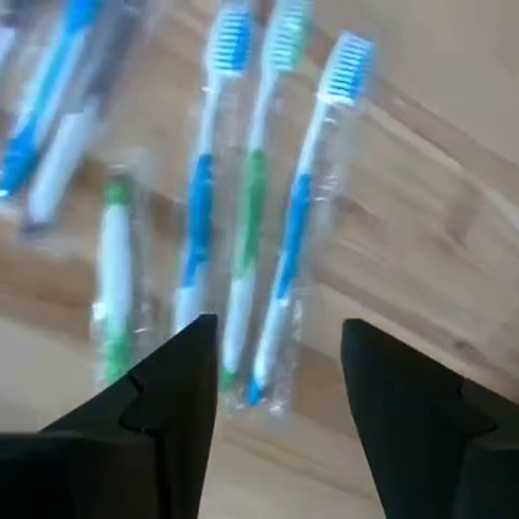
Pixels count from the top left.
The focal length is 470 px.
Q: Which sideways nudge to the blue toothbrush located at <342, 84> is the risky one with the blue handle located at <202, 182> nearby, left or right from the camera's view? Return JSON.
A: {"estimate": "left"}
Q: In an unmirrored copy of the camera image, which side of the blue handle located at <202, 182> would the blue toothbrush located at <342, 84> appear on: right or left? Return JSON.
A: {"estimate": "right"}
Q: To drag a selection box from the center of the blue toothbrush located at <342, 84> to the center of the blue handle located at <202, 182> in top-origin pixel coordinates, would the y displacement be negative or positive? Return JSON.
A: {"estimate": "positive"}
Q: If pixels are streamed from the bottom row upward, does the blue handle located at <202, 182> arrive after the blue toothbrush located at <342, 84>? Return JSON.
A: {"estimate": "no"}
